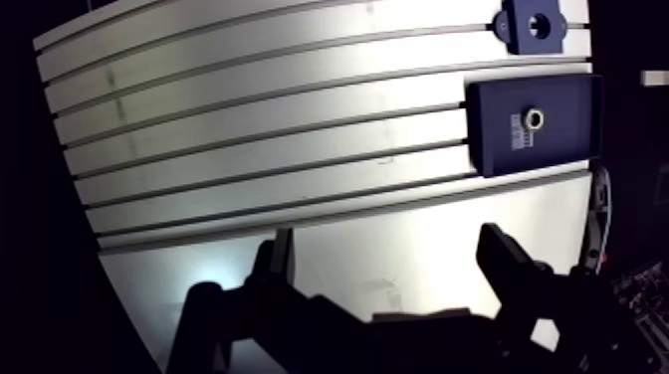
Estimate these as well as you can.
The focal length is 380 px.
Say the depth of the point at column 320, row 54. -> Close to 438 mm.
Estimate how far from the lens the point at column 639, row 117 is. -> Roughly 1404 mm from the viewpoint.
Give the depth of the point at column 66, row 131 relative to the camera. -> Roughly 463 mm from the viewpoint.
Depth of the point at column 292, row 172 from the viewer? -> Roughly 496 mm from the viewpoint.
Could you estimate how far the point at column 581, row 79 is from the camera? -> Looks like 438 mm.
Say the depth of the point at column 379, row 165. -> The point at column 379, row 165 sits about 494 mm away.
